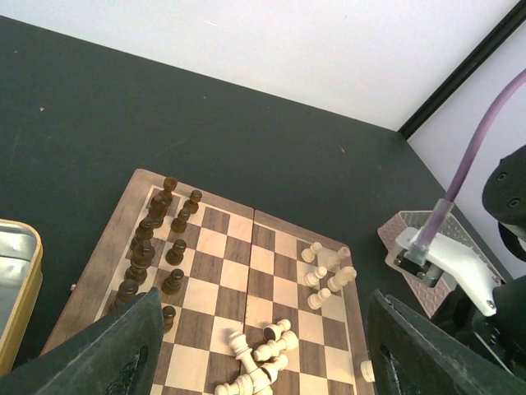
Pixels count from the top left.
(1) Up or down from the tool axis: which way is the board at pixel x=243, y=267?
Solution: To aim directly at the board at pixel x=243, y=267, the end effector must shift, in its own frame, down.
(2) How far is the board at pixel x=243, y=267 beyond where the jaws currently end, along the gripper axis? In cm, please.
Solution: Approx. 19.8 cm.
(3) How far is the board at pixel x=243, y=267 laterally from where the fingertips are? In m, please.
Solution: 0.025 m to the left to line up with the board at pixel x=243, y=267.
